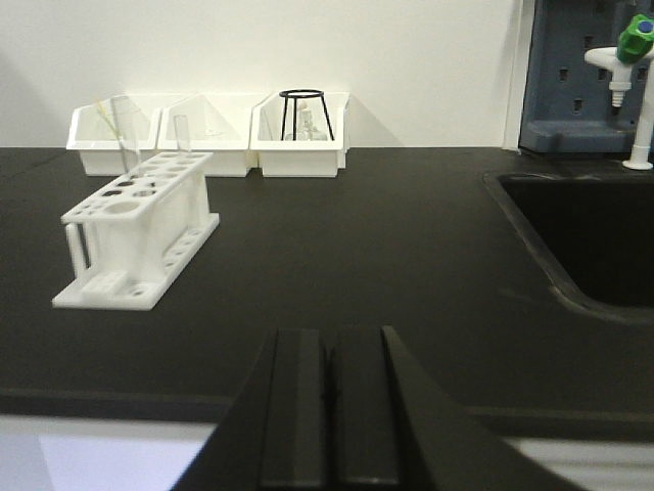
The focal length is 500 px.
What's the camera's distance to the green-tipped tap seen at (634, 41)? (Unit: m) Close to 0.621 meters.
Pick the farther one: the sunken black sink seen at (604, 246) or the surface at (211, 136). It would be the surface at (211, 136).
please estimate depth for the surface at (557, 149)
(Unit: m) The depth is 0.901 meters.
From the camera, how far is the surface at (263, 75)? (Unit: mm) Estimated at 1012 millimeters.
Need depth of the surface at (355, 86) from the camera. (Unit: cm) 100.5 centimeters, roughly.
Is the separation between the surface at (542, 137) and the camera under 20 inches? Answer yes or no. no
